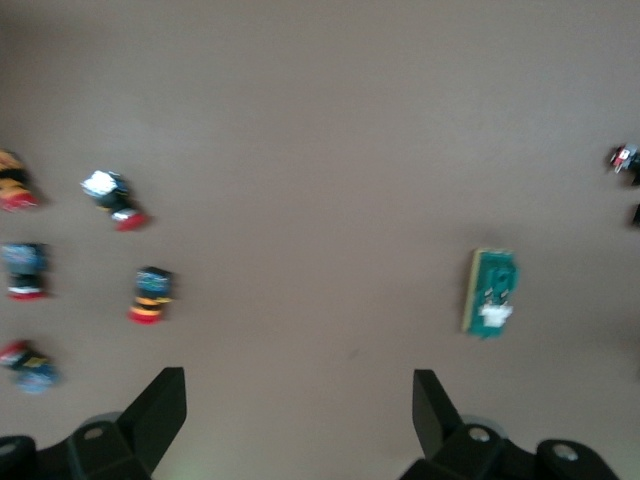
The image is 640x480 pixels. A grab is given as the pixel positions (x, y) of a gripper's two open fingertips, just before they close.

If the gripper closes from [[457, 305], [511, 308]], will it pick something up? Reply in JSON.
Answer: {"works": true}

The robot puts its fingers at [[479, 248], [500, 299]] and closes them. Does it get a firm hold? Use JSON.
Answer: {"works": false, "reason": "finger_hits_object"}

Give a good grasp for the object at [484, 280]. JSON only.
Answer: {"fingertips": [[457, 282], [513, 296]]}

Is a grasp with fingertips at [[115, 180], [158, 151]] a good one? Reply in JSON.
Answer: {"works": false, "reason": "finger_hits_object"}

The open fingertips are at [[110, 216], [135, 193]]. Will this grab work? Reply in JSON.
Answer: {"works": true}

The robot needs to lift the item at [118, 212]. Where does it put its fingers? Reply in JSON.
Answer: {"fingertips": [[103, 211], [134, 191]]}

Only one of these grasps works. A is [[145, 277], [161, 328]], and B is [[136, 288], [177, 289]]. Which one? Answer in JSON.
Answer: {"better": "B", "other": "finger_hits_object"}

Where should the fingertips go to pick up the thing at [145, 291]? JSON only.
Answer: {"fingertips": [[135, 287], [178, 298]]}

